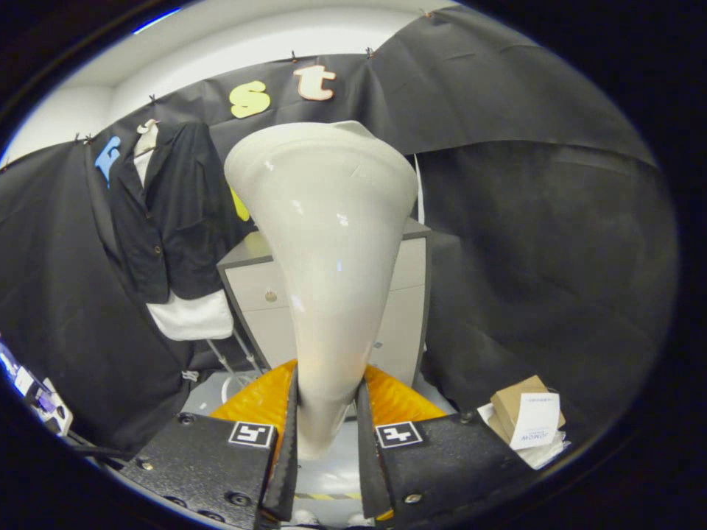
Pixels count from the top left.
**Question:** Find the depth of the dark jacket at 166,213. Report lengths in inches. Leave out the unit.
**Answer:** 20.7

**Question:** I need to know which of point 156,240 and the white shirt hem at 192,315 is farther from the camera.
**Answer:** white shirt hem at 192,315

**Question:** please estimate depth for the grey drawer cabinet at 402,294
Report lengths in inches. Leave out the unit.
**Answer:** 26.8

**Question:** Which of point 162,355 and point 509,361 is at the front, depth-wise?
**Answer:** point 509,361

**Question:** Find the depth of point 321,393. Report lengths in inches. Leave out the unit.
**Answer:** 3.9

